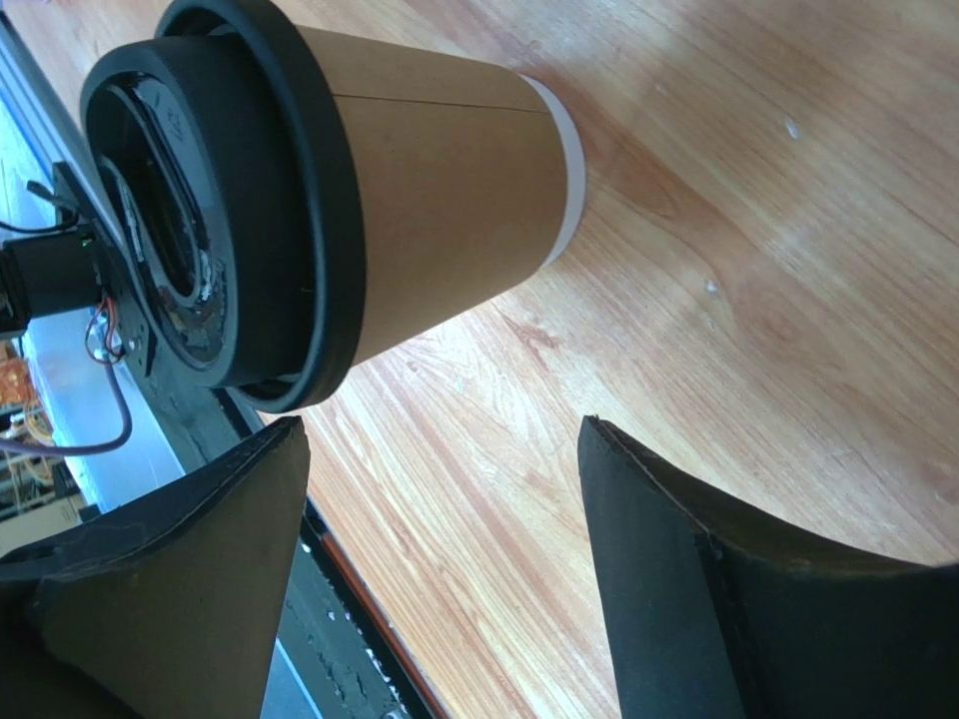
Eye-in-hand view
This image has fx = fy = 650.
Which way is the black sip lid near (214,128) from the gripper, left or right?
left

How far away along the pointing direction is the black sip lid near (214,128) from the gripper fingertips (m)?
0.020

